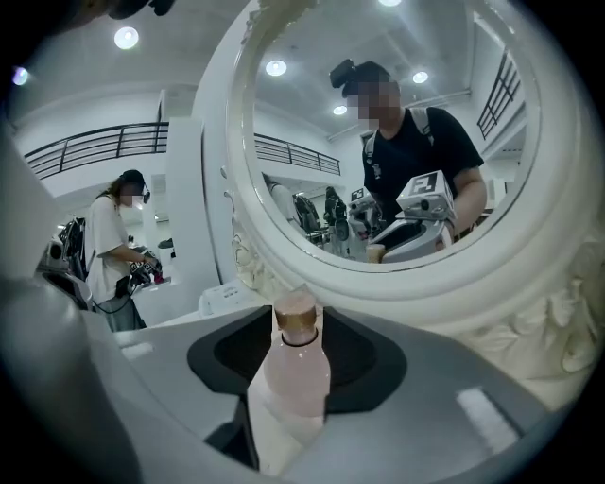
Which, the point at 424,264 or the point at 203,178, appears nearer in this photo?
the point at 424,264

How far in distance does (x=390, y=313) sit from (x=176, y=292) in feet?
3.628

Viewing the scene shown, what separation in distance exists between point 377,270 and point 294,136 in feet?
15.383

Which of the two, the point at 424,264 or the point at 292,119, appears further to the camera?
the point at 292,119

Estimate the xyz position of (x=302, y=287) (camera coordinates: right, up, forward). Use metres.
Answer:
(0.002, -0.059, 0.170)

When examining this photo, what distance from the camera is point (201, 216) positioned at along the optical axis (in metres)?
0.832

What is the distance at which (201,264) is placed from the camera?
831 millimetres

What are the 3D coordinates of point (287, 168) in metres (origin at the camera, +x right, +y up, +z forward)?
(-0.397, 2.075, 3.903)

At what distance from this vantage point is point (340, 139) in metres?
4.296

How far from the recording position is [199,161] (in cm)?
79.5

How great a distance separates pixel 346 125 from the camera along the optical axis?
3827 millimetres

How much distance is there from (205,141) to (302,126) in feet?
13.759

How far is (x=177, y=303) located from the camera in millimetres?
707

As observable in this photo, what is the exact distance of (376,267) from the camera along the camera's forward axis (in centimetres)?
14.2

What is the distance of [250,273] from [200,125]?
1217mm

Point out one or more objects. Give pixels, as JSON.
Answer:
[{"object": "small bottle", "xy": [296, 369]}]

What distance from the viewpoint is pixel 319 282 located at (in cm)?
15.3

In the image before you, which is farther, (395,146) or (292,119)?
(292,119)
